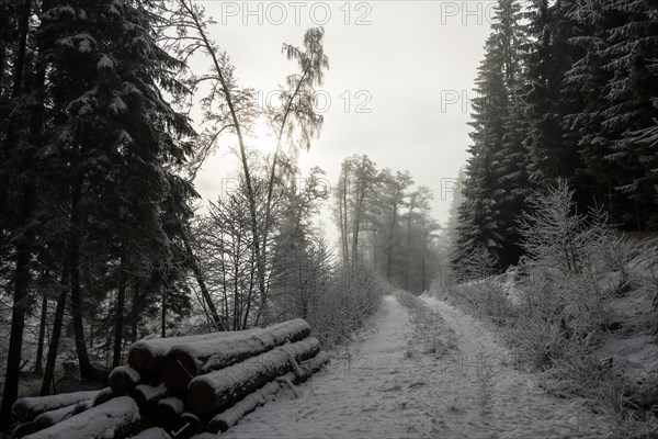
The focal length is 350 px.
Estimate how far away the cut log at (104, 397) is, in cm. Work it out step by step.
Opposite edges: (92, 404), (113, 393)
Real size ≈ 35.8 cm
Size in the image = √((113 − 92)² + (404 − 393)²) = 24 px
Depth = focal length × real size / size in the image = 350 × 35.8 / 24 = 522.1 cm
